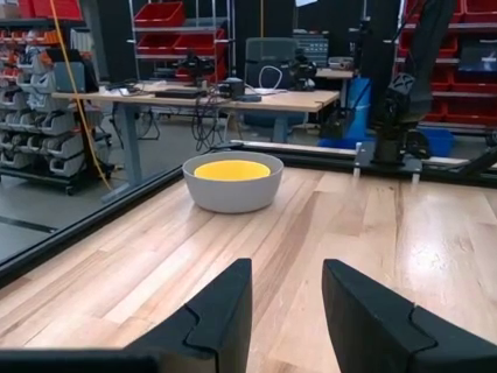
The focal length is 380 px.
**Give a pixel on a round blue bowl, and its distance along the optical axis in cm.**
This image doesn't seem to have a round blue bowl in it.

**Is there a grey bowl in this image?**
Yes.

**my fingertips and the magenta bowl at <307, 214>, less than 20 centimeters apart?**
I can't tell, because I don't see any magenta bowl.

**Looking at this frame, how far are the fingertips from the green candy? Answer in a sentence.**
This photo doesn't show any green candy.

